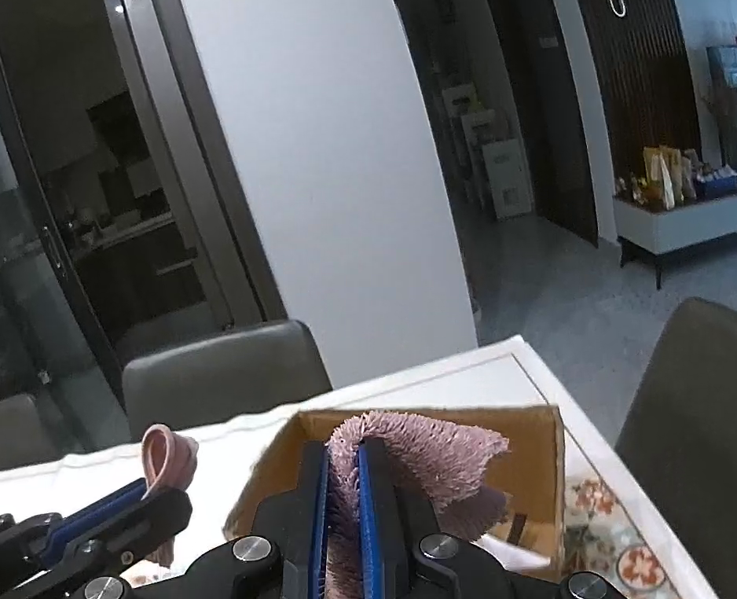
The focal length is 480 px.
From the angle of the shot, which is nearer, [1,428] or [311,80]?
[1,428]

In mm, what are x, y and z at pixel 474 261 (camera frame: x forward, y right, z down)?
(2954, 660, -238)

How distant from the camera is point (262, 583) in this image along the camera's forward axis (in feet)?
0.237

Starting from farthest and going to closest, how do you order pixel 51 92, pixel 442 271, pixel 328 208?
1. pixel 51 92
2. pixel 442 271
3. pixel 328 208

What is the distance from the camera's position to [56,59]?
9.047ft

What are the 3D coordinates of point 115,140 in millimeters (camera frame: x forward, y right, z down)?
(3110, -1857, -1210)

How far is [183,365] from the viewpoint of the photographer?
74.3cm

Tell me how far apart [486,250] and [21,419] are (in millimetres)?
2773

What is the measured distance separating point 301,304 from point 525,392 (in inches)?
40.06

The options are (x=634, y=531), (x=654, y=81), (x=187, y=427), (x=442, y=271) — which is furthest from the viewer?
(x=654, y=81)

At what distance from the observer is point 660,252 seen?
1957 millimetres

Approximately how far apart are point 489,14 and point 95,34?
111.37 inches

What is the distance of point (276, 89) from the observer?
1.267 meters

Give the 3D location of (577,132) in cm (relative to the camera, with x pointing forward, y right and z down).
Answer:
(248.2, 120.4, -96.3)

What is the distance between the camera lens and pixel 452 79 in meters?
3.799

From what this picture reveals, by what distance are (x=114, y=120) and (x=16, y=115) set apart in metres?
2.036

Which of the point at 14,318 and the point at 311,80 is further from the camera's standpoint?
the point at 14,318

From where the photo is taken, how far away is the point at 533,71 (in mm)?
2783

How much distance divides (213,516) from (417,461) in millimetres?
488

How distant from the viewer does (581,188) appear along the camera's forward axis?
267.1cm

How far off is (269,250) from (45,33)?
266.9cm

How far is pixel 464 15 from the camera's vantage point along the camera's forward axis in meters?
3.282

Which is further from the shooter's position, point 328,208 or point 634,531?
point 328,208
